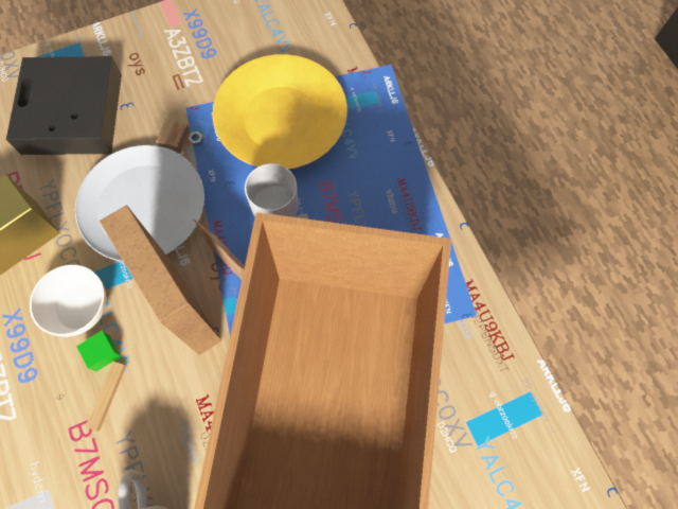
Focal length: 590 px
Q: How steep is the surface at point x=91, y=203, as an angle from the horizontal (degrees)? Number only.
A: 23
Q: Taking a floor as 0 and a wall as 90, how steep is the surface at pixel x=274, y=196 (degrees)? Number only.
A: 0
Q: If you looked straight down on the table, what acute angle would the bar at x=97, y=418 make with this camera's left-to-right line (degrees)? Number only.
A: 74
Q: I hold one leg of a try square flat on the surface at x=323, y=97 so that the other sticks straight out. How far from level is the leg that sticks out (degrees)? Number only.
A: 62
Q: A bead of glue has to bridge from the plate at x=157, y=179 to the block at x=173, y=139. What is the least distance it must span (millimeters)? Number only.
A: 4
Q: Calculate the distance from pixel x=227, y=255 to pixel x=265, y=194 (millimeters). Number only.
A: 131
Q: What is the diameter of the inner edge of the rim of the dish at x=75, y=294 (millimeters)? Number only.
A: 78
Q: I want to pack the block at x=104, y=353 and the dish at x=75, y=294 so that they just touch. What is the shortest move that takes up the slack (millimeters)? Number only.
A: 10
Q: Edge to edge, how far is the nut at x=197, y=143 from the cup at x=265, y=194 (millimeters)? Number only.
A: 102
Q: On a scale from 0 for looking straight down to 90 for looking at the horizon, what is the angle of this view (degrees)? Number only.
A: 20
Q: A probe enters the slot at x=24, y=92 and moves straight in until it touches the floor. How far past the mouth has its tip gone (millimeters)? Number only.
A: 14
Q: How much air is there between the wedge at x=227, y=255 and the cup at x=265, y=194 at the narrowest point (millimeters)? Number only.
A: 50
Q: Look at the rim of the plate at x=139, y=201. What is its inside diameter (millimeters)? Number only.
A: 154
